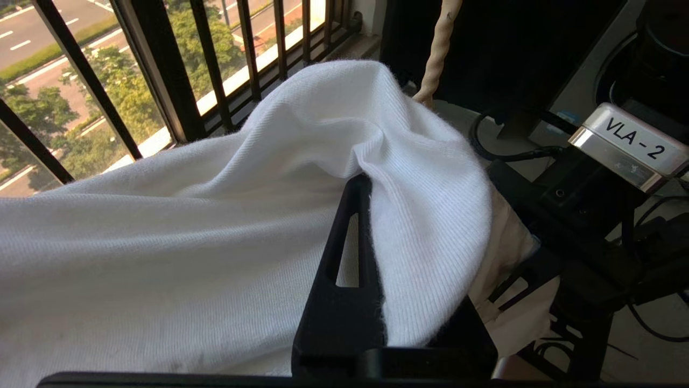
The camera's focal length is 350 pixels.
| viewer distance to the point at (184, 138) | 889 mm. |
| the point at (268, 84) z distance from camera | 1065 mm. |
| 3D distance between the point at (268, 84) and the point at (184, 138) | 314 mm. |
